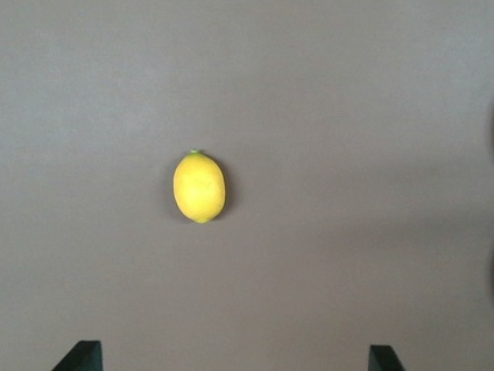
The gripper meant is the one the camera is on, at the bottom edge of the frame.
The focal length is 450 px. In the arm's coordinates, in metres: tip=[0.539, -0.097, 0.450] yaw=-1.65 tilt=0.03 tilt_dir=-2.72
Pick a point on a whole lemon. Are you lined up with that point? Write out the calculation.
Whole lemon: at (197, 179)
Going straight down, the gripper lands at: (251, 206)
Offset right in the picture ~ -0.061 m
Offset up in the picture ~ 0.041 m
Picture right, in the arm's axes = (cos(yaw), sin(yaw)) = (cos(-1.65), sin(-1.65)) = (-0.079, -0.997)
Picture up, in the arm's axes = (-sin(yaw), cos(yaw)) = (0.997, -0.079)
Move = offset right * picture right + offset up * picture up = -0.061 * (-0.079, -0.997) + 0.041 * (0.997, -0.079) = (0.046, 0.058) m
Goal = tip + move = (0.539, -0.097) + (0.046, 0.058) = (0.585, -0.039) m
Length of the move = sqrt(0.046**2 + 0.058**2) = 0.074 m
Lined up (within 0.02 m)? 0.074 >= 0.02, so no
